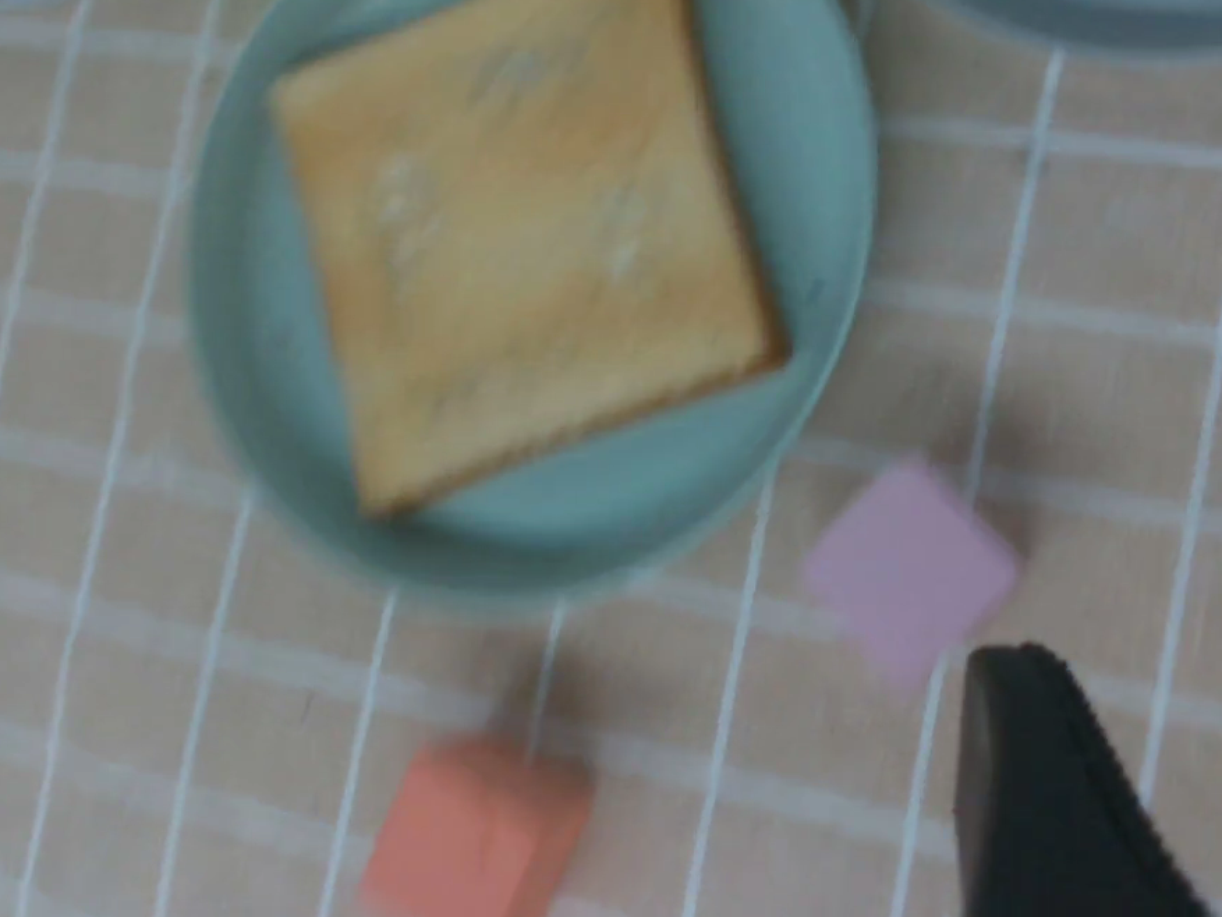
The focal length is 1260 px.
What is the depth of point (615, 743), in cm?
32.0
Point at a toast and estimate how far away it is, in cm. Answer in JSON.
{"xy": [545, 284], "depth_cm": 31.7}
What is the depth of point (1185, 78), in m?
0.30
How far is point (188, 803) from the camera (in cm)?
35.2
